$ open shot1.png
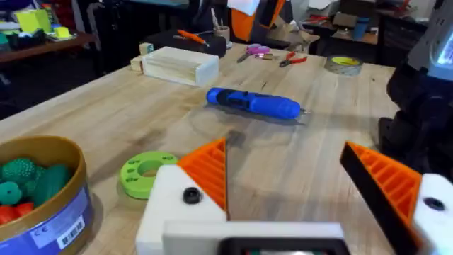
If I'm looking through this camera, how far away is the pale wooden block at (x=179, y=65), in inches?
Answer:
27.0 inches
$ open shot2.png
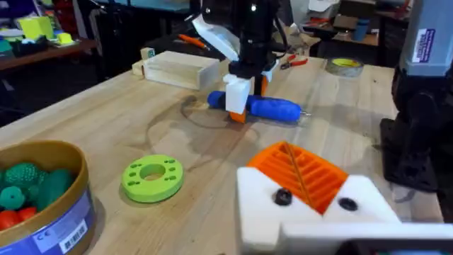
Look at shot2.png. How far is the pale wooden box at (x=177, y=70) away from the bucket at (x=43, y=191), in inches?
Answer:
19.0 inches
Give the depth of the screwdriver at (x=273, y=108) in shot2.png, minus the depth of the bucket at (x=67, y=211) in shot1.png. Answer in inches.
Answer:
10.9 inches
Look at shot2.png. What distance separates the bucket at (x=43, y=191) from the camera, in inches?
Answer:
11.0 inches
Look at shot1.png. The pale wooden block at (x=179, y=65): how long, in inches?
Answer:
8.4 inches
